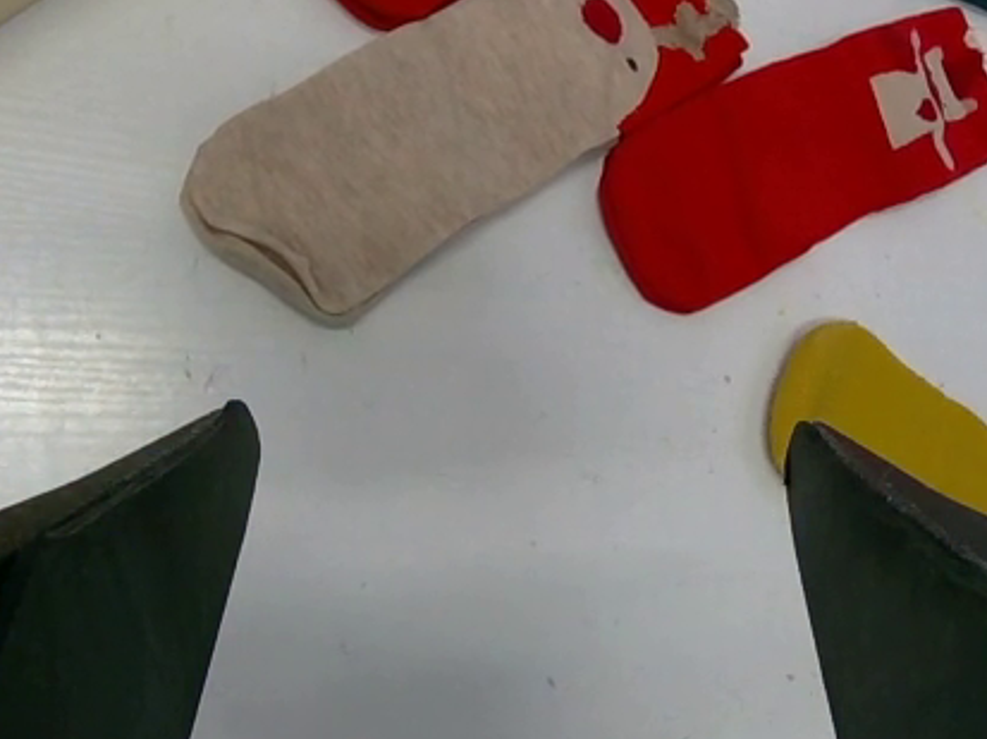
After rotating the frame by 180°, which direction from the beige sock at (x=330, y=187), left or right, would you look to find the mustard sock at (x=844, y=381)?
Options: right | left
left

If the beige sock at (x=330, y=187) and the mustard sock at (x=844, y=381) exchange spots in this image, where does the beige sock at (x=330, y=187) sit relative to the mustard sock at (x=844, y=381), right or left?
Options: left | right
right

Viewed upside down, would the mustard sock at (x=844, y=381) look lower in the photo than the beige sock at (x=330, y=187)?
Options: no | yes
no

